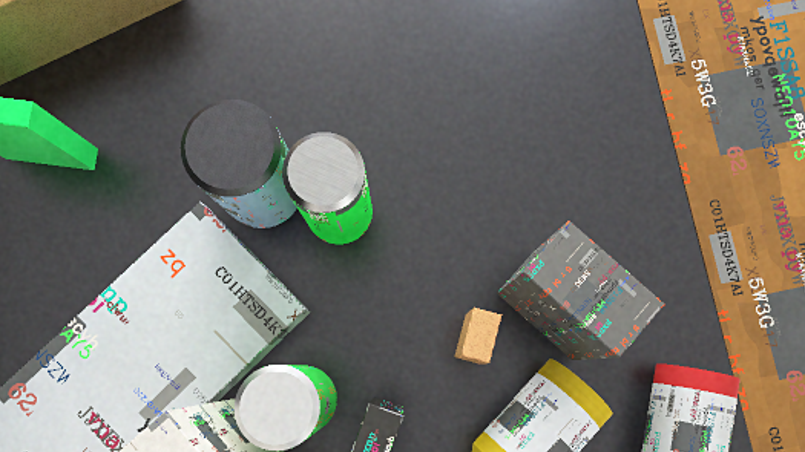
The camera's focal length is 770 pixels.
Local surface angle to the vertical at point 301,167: 90°
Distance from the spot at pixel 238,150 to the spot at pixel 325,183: 6.4cm
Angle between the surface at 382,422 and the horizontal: 0°
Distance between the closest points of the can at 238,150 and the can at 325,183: 0.6cm
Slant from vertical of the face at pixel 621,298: 90°
